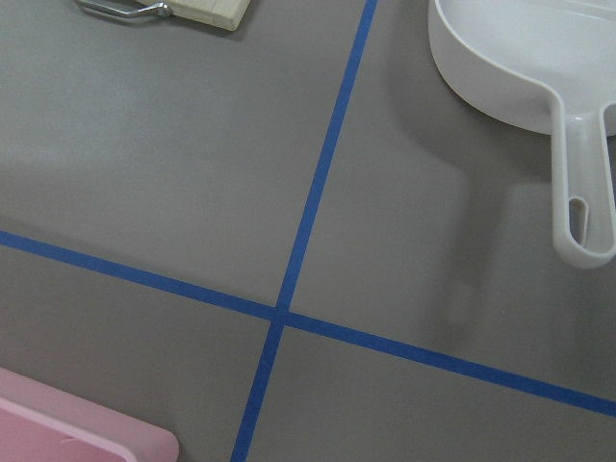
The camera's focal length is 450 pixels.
estimated depth of the surface at (246, 354) ... 12.2 in.
the surface at (371, 58) vs the surface at (586, 401) closest ... The surface at (586, 401).
true distance the surface at (586, 401) to the surface at (583, 381) ... 0.5 in.
which farther the surface at (230, 108) or the surface at (583, 381) ... The surface at (230, 108).
the surface at (52, 96) camera depth ... 14.6 in.
